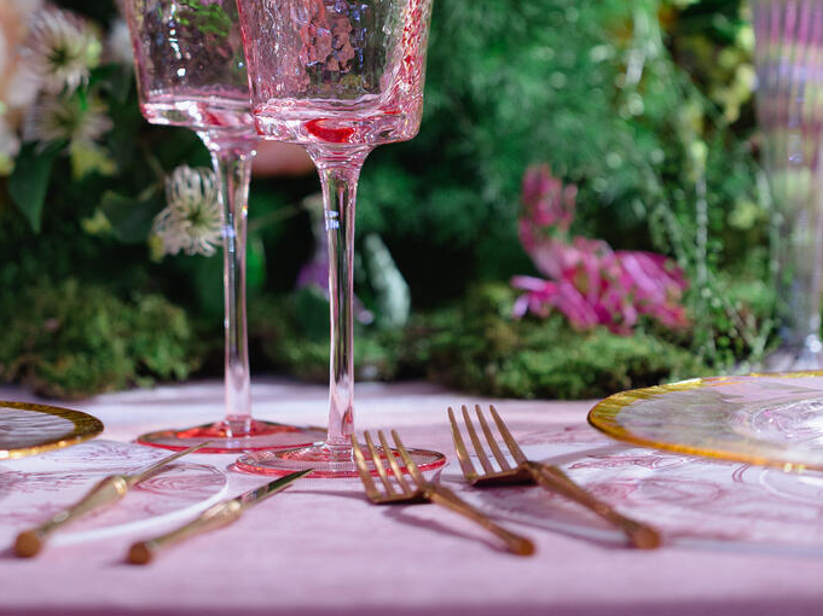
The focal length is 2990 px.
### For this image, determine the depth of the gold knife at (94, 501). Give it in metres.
In this image, the depth of the gold knife at (94, 501) is roughly 0.971 metres.

